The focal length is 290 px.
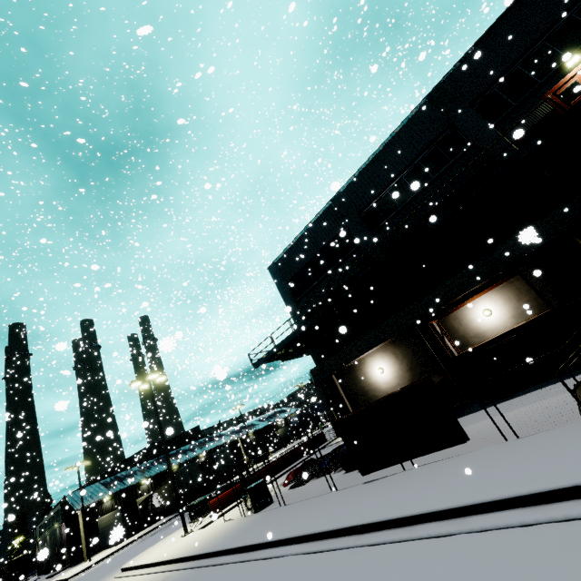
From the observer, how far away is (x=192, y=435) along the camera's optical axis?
54031mm

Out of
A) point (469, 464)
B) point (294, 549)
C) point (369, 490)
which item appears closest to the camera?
point (469, 464)

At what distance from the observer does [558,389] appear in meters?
9.75

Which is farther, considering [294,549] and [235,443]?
[235,443]

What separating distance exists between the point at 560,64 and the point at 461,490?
18130 millimetres

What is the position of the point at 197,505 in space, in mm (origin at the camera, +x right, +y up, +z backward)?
(-6757, -15590, -21094)

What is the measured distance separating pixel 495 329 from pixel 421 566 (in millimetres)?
12911

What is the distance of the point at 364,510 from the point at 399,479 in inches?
62.0

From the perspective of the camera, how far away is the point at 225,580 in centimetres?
855

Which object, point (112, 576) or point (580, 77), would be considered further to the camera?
point (112, 576)

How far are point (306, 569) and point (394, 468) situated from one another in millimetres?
4893

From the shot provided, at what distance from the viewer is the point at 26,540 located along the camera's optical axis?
253 ft

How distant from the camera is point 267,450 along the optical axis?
202ft

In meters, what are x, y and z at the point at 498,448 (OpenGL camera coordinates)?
(5.18, -3.92, -7.22)

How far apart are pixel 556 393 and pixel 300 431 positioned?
2887 inches

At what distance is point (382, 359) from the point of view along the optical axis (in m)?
18.5

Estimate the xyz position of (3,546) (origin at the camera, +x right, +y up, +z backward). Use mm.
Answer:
(-76838, -68341, -77688)

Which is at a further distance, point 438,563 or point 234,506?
point 234,506

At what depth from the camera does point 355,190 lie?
19.9 metres

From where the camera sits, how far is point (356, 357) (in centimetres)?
1830

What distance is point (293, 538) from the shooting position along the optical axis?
8352 mm

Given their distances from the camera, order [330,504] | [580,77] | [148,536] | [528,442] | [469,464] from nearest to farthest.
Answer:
[528,442] → [469,464] → [330,504] → [580,77] → [148,536]

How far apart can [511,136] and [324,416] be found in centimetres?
6631
